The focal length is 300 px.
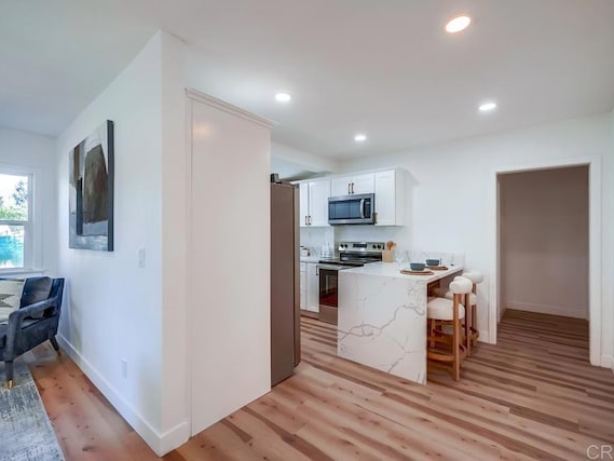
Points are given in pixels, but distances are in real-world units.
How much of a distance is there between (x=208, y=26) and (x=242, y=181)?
0.99 m

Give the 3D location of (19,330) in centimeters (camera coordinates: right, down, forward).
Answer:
(-258, 90, 268)

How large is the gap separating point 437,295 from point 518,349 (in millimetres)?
1153

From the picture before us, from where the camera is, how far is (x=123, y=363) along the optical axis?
2.19m

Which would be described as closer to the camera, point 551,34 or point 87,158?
point 551,34

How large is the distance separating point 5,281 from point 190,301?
2.68m

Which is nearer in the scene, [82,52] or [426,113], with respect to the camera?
[82,52]

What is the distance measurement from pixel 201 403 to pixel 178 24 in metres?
2.41

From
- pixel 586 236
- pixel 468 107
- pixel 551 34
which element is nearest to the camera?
pixel 551 34

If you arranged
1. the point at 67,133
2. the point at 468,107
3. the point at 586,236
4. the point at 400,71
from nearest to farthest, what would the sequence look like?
the point at 400,71 < the point at 468,107 < the point at 67,133 < the point at 586,236

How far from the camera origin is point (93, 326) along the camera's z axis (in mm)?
2690

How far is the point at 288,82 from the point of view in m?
2.44

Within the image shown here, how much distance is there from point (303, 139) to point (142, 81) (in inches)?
90.8

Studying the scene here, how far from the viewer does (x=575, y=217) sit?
4.75 metres

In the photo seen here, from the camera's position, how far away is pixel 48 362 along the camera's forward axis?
309 cm

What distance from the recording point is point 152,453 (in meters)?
1.80

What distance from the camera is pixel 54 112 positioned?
3.00m

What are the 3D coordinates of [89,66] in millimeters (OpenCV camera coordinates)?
(-1592, -1198, 2173)

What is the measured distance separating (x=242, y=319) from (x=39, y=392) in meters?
1.88

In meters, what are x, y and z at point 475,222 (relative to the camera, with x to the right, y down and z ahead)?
(2.14, -0.10, 3.76)

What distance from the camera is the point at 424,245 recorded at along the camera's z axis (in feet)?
13.8

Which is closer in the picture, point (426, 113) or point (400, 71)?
point (400, 71)

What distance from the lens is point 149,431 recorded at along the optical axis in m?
1.87
